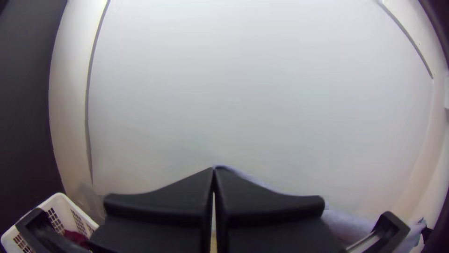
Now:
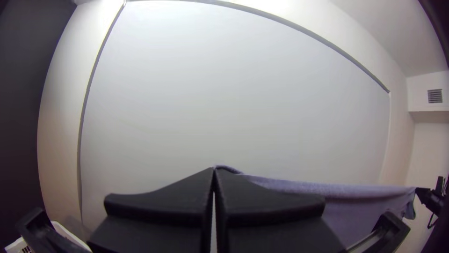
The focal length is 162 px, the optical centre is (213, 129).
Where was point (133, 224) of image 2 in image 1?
on the gripper
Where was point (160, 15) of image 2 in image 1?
out of view
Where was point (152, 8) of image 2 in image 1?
out of view
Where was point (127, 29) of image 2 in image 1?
out of view
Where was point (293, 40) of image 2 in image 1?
out of view
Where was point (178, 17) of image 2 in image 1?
out of view
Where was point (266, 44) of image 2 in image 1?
out of view
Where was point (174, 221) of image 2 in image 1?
on the gripper
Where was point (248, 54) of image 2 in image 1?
out of view
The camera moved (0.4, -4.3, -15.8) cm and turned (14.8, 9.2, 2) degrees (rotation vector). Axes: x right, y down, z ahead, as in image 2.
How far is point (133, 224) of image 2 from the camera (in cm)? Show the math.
Same point in image 1: it moves with the camera, so can't triangulate
Estimated depth ≈ 3.8 cm
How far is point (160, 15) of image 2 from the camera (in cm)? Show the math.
Same point in image 1: out of view, so can't triangulate
Estimated depth ≈ 37.2 cm
